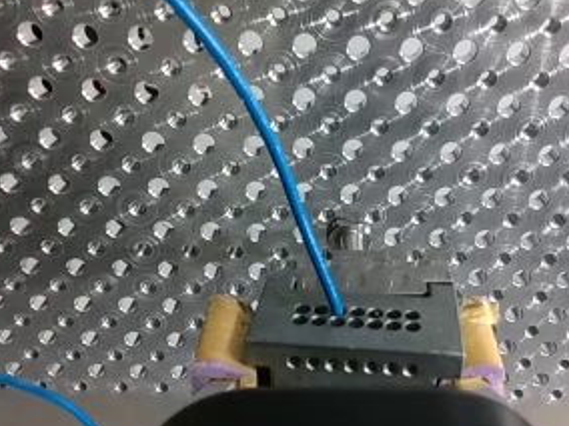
[request] How far does the camera sit from the point at (289, 61)?
[reply] 230 mm
[request] What's the distance from my viewpoint to the point at (507, 167)?
[reply] 243 mm
[request] distance camera the point at (181, 133)
[reply] 246 mm
[request] I'd like to know the distance between the point at (289, 61) and the point at (197, 189).
[reply] 67 mm
[request] What's the distance to the point at (17, 83) from the camera position?
[reply] 243 mm
[request] Calculate the distance from the point at (103, 169) to the point at (439, 239).
[reply] 145 mm
[request] Where along the depth axis is the point at (197, 189), counting from the camera?
[reply] 258 mm
